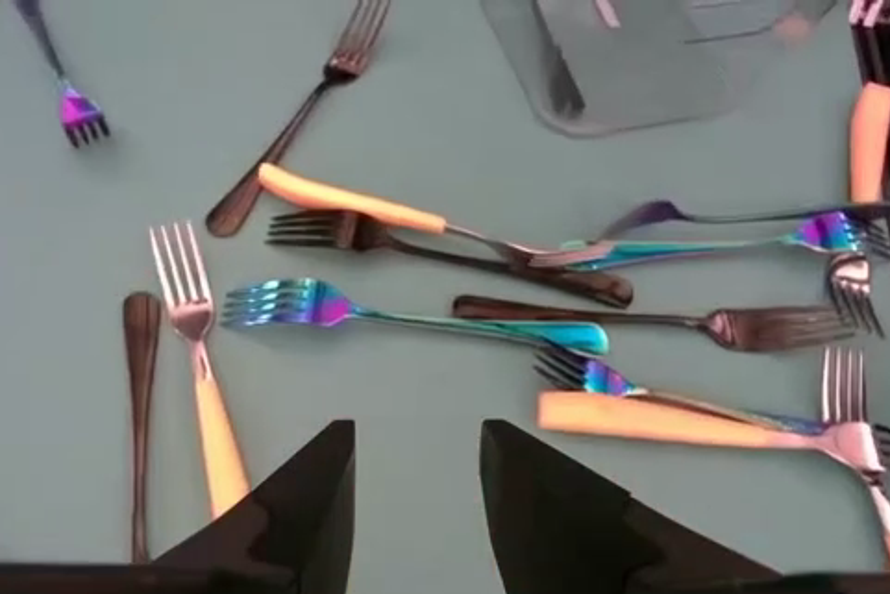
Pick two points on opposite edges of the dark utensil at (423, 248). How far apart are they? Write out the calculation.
Physical span ≈ 20.2 cm
Endpoints: (274, 221), (632, 286)
Span in the image = √((632 − 274)² + (286 − 221)²) = 364 px
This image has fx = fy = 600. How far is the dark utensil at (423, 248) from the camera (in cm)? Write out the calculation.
Distance = focal length × physical span / span in the image = 600 × 20.2 / 364 = 33.3 cm
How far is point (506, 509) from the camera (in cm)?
9.1
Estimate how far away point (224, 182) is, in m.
0.354
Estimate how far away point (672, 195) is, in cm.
36.3
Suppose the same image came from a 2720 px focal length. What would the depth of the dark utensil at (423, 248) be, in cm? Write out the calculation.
Distance = focal length × physical span / span in the image = 2720 × 20.2 / 364 = 150.9 cm
